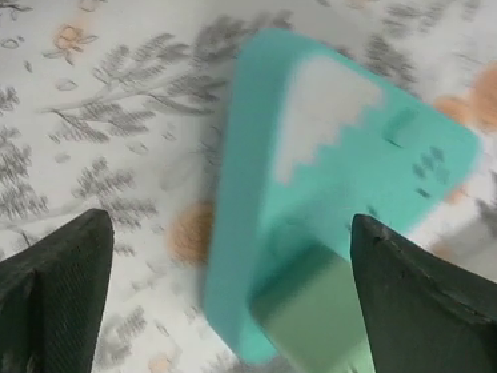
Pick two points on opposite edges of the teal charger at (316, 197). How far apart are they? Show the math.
True span ≈ 12.6 cm
Opposite edges: (241, 359), (373, 75)
Span in pixels = √((373 - 241)² + (359 - 75)²) = 313 px
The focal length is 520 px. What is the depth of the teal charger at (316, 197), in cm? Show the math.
Distance = focal length · true span / span in pixels = 520 · 12.6 / 313 = 20.9 cm
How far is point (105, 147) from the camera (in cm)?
20.4
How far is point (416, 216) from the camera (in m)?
0.24
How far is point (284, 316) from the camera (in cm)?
19.5
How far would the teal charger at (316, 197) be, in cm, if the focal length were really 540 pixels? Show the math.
Distance = focal length · true span / span in pixels = 540 · 12.6 / 313 = 21.7 cm
